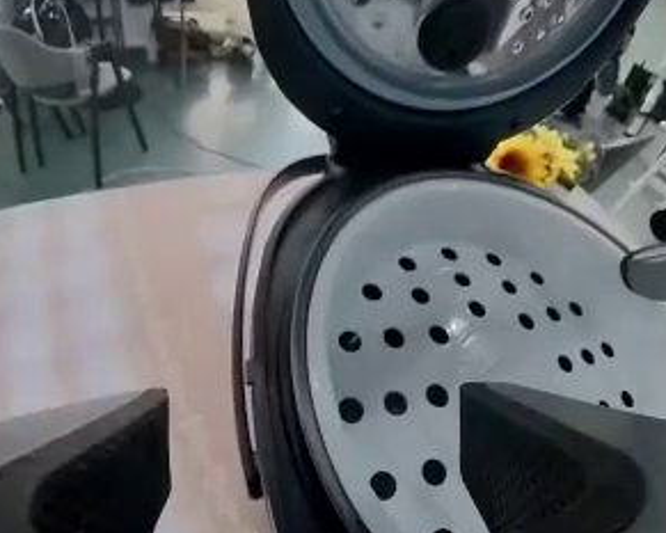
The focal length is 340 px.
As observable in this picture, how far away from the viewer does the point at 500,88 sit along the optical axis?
19.4cm

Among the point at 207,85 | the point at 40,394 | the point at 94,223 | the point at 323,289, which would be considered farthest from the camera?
the point at 207,85

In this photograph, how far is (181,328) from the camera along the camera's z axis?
320 millimetres

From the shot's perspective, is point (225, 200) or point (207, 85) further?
point (207, 85)

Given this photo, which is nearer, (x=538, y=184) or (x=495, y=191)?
(x=495, y=191)

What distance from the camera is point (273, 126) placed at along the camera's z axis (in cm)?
199.1

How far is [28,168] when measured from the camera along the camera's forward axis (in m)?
1.38

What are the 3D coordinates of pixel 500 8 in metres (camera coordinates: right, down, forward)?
(0.096, -0.142, 0.153)

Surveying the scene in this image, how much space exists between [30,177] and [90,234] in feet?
5.35

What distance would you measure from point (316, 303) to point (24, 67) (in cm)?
151.5

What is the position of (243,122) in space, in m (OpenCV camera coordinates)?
(-0.547, -0.880, 1.969)

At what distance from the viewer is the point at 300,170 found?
0.781 ft

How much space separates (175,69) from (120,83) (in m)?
1.29

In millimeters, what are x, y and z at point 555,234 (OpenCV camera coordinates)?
(151, -19, 214)

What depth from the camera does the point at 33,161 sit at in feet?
4.58

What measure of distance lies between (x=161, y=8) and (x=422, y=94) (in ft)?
9.17

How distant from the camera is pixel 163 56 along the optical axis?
2.26 m

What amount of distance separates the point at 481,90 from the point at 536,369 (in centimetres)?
16.8

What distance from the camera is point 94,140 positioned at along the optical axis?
1252 mm

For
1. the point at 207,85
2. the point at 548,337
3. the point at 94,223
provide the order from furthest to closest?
1. the point at 207,85
2. the point at 94,223
3. the point at 548,337

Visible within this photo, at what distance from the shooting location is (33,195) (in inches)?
51.64

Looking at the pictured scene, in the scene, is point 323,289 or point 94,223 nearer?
point 323,289

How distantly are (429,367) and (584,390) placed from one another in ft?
0.32
